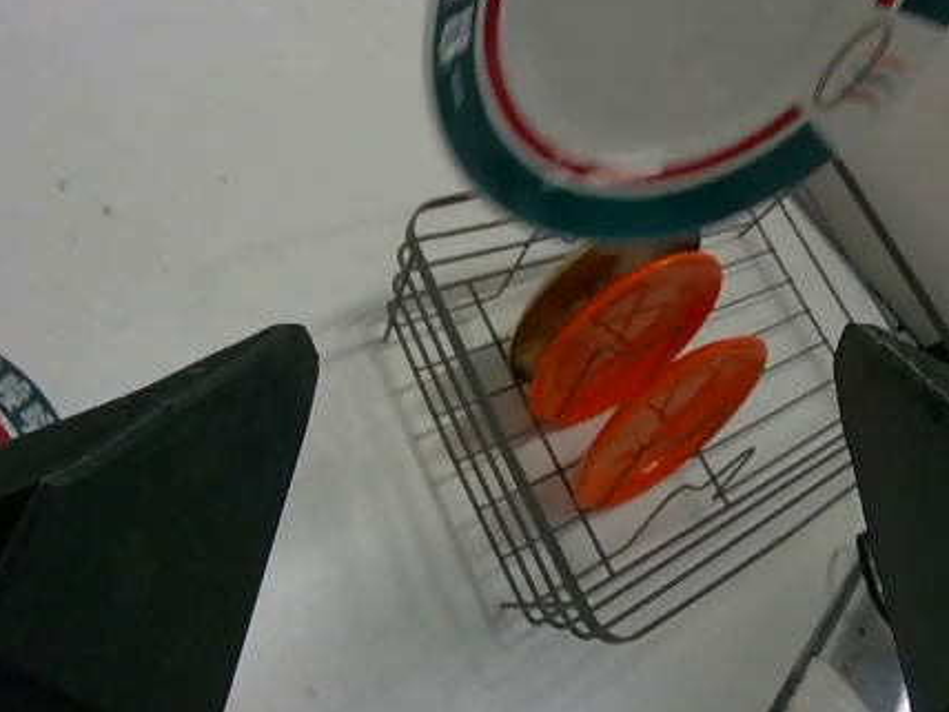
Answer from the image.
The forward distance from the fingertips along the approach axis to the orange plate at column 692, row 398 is 177 millimeters.
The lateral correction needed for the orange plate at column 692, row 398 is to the right.
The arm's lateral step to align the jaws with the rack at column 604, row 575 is 7 millimeters right.
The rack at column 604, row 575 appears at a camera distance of 530 millimeters.
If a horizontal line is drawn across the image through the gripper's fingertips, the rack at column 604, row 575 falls below it.
